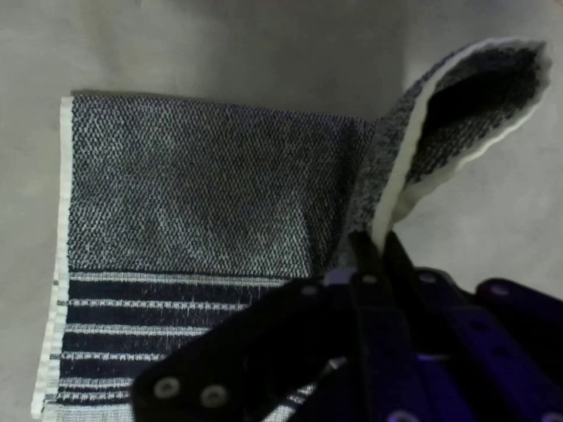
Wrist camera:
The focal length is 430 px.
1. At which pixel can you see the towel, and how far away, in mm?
(204, 193), 326mm
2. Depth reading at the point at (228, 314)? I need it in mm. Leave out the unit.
324
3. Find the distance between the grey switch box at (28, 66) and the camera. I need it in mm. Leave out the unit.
grey switch box not found
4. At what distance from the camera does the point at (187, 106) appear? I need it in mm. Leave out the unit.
324
